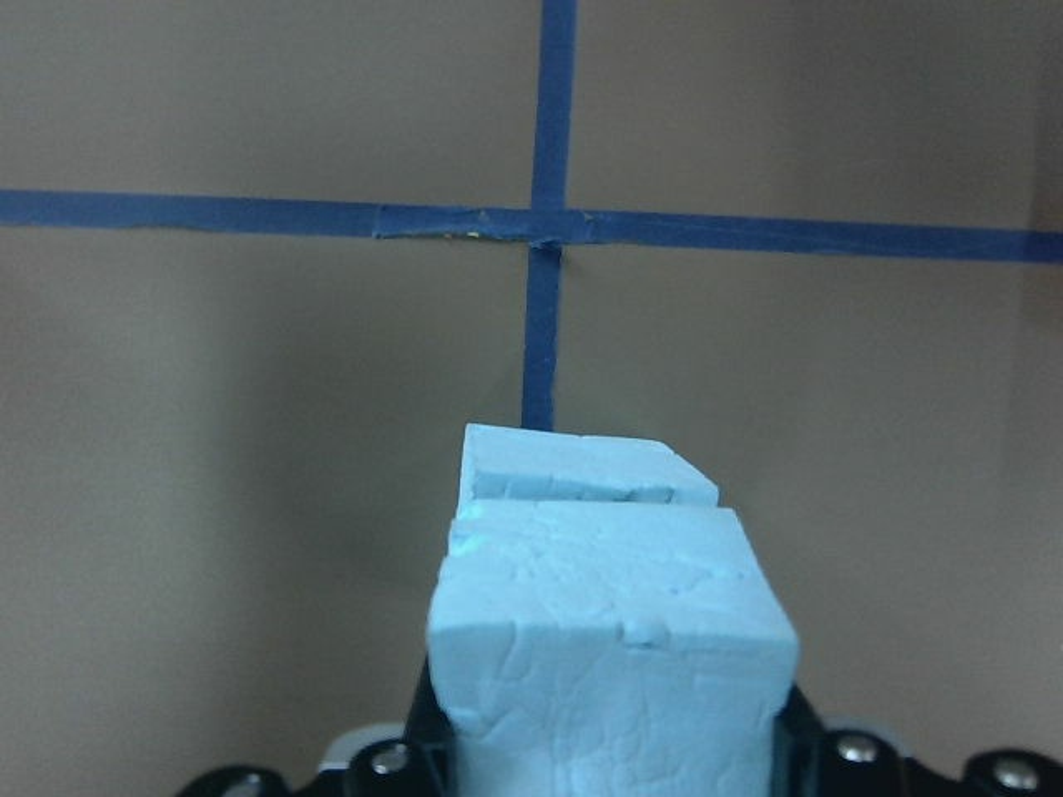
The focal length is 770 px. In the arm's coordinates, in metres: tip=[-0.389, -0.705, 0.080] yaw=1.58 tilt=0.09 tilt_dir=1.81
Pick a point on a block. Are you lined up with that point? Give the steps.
Block: pixel (615, 640)
Spot straight below the gripper: (595, 677)
Error right in the picture ≈ -0.002 m
Error up in the picture ≈ 0.024 m
Picture right, in the arm's axes = (cos(yaw), sin(yaw)) = (cos(1.58), sin(1.58)) = (-0.009, 1.000)
Picture up, in the arm's axes = (-sin(yaw), cos(yaw)) = (-1.000, -0.009)
Move = error right · picture right + error up · picture up = -0.002 · (-0.009, 1.000) + 0.024 · (-1.000, -0.009) = (-0.024, -0.002) m
Goal = tip + move = (-0.389, -0.705) + (-0.024, -0.002) = (-0.413, -0.707) m
Distance to move = √((-0.024)² + (-0.002)²) = 0.024 m
Lined up (within 0.02 m)? 0.024 ≥ 0.02, so no
